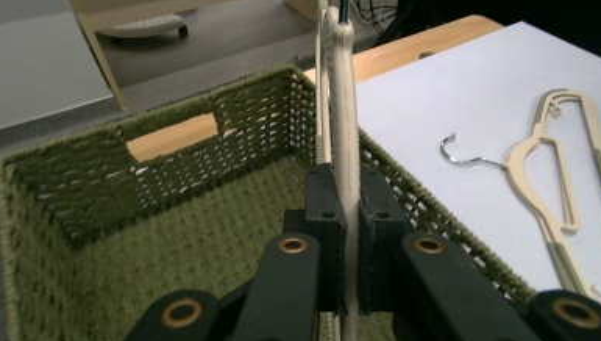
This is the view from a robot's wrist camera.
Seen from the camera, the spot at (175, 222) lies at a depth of 34.8cm.
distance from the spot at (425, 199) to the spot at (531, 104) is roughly 40.2cm
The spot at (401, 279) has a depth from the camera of 7.4cm.
